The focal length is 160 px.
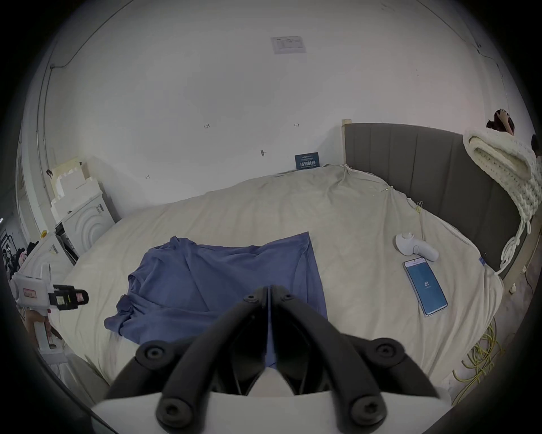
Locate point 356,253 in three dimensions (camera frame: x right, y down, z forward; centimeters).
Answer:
(21.8, 9.1, 36.8)

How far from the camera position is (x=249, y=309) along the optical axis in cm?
7.5

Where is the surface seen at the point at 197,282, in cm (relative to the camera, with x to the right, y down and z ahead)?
(-19.3, 17.0, 37.1)

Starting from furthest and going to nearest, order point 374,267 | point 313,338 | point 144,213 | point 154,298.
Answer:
point 144,213 → point 154,298 → point 374,267 → point 313,338

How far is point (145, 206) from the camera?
118.6cm

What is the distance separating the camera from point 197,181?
1131 millimetres

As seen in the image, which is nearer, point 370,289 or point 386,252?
point 370,289

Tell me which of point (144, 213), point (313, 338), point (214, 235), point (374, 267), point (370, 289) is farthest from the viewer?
point (144, 213)

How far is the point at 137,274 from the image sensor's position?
403 mm

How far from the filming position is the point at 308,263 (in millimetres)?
380

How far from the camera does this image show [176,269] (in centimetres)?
41.8

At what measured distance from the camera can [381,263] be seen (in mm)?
318

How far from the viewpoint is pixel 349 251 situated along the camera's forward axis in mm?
379

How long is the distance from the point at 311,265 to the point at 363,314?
169 millimetres

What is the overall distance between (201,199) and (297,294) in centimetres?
87.5

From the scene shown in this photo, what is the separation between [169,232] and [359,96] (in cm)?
153.5

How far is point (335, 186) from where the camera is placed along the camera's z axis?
2.338 ft

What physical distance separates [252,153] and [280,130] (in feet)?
0.839

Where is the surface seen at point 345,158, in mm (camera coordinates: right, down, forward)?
(536, -426, 1042)

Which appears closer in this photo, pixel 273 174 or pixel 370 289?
pixel 370 289

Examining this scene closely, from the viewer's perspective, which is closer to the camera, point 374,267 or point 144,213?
point 374,267

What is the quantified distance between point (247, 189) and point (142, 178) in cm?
98.9

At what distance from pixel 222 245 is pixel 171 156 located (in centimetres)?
96.4
